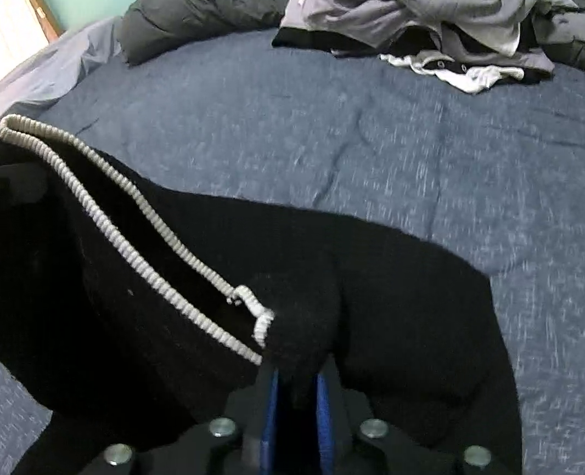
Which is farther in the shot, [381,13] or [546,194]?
[381,13]

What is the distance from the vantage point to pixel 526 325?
0.212 meters

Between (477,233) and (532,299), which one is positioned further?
(477,233)

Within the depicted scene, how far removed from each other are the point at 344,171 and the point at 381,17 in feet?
1.128

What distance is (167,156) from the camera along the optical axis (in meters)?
0.434

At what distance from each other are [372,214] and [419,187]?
60 mm

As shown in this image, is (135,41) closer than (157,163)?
No

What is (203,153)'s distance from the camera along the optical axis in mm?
419

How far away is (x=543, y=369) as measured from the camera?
7.39 inches

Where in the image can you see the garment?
(406, 284)

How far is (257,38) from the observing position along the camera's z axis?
2.341 feet

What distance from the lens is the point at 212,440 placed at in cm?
6.8

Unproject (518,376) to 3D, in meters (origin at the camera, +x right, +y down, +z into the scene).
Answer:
(0.166, 0.096, 0.190)

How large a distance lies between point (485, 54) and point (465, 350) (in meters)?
0.517

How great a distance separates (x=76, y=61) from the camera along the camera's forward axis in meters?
0.890

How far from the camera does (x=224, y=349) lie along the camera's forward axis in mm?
125

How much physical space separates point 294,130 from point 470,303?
0.304 m

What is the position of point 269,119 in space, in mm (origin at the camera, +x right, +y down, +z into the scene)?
(-31, -163, 444)
